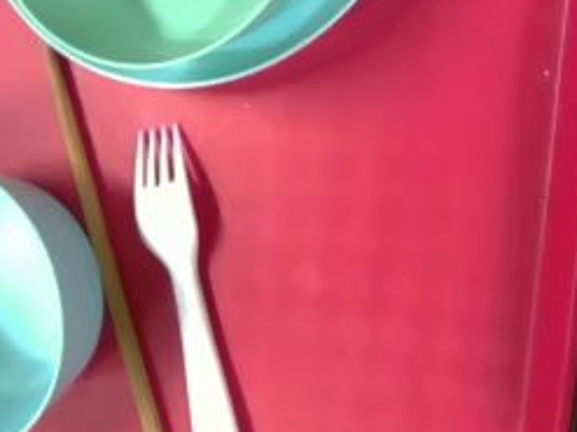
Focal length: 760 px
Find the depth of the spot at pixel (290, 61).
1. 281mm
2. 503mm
1
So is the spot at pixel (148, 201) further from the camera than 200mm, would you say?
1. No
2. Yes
2
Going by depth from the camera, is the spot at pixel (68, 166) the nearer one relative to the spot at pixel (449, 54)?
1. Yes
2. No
2
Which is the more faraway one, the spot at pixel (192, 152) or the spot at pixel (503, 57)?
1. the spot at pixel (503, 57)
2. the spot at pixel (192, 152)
2
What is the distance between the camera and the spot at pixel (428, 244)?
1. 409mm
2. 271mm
2
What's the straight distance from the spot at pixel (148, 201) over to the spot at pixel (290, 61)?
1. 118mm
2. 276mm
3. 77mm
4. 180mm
3
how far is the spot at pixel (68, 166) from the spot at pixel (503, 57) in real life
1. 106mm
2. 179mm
2
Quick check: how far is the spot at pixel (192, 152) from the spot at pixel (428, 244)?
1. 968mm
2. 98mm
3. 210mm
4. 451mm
2
